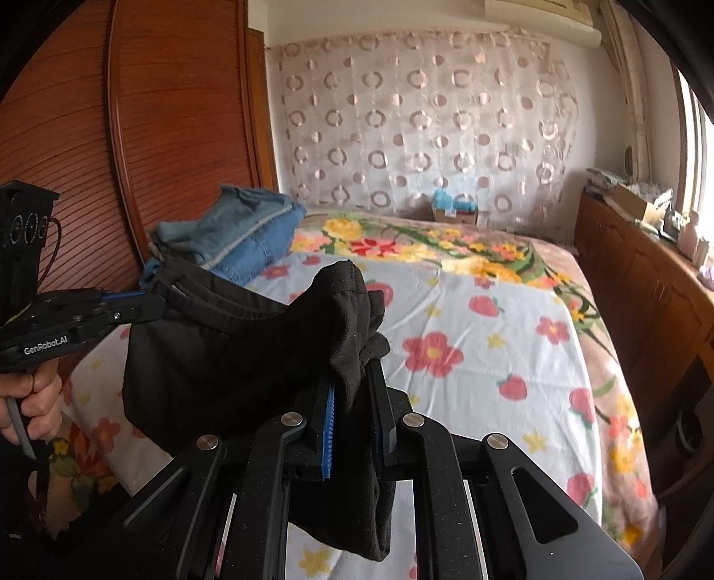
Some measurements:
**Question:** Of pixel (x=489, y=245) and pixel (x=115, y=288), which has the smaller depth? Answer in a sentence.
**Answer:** Between pixel (x=489, y=245) and pixel (x=115, y=288), the one more in the foreground is pixel (x=115, y=288).

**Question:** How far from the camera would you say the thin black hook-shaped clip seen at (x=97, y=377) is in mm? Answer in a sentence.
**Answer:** There isn't a thin black hook-shaped clip in this view.

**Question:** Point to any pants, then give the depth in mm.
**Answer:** (x=231, y=356), 157 millimeters

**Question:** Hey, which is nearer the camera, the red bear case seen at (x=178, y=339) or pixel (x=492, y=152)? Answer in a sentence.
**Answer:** I can't find the red bear case in this picture.

